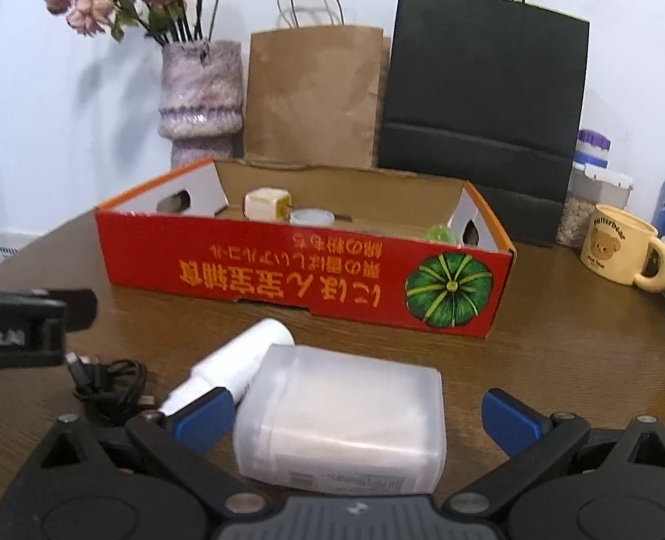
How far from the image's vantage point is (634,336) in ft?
0.883

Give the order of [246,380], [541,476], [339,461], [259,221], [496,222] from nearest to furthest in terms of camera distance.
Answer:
[541,476], [339,461], [246,380], [259,221], [496,222]

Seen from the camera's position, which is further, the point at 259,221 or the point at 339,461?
the point at 259,221

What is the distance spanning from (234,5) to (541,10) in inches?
18.43

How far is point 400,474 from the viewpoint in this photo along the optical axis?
0.416 ft

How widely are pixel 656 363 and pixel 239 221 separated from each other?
1.178ft

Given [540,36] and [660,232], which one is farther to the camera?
[660,232]

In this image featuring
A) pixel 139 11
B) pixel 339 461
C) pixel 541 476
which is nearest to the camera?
pixel 541 476

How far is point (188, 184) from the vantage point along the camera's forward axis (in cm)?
41.4

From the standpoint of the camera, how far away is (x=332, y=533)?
0.047 m

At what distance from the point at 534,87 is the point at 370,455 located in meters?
0.459

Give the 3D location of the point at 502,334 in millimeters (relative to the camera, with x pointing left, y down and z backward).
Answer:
(-130, 48, -269)

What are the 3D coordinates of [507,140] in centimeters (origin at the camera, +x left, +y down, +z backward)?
(-21.5, -16.7, -42.4)

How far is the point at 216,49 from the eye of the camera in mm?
455

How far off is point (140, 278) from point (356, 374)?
0.219 meters

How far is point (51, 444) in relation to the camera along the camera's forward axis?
0.208ft

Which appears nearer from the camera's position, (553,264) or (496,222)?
(496,222)

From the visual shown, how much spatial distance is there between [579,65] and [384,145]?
0.284 metres

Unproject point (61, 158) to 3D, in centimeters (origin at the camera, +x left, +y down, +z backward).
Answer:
(64.3, -27.5, -70.7)

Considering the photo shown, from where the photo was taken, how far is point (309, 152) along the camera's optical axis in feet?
1.716

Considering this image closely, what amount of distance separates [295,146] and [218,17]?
294 millimetres

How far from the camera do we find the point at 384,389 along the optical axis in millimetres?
157

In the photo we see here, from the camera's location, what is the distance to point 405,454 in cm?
12.9
